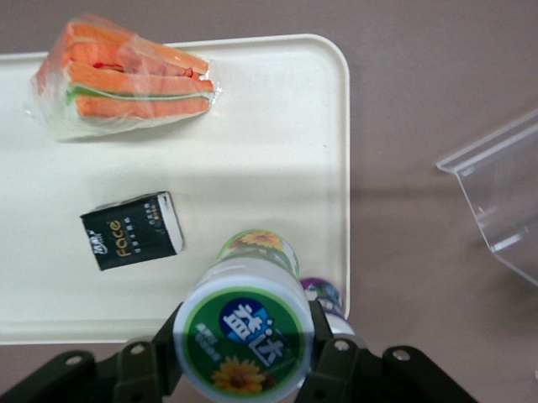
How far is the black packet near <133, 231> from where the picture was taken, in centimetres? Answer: Approximately 26.9 centimetres.
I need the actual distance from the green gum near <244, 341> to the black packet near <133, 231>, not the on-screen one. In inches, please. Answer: Straight line: 7.3 inches.
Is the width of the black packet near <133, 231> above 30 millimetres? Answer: yes
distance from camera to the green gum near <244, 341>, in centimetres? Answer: Around 12.0 centimetres.
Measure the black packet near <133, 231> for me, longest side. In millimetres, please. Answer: Roughly 74 millimetres at its longest.
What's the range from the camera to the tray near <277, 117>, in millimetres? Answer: 273 millimetres, roughly.
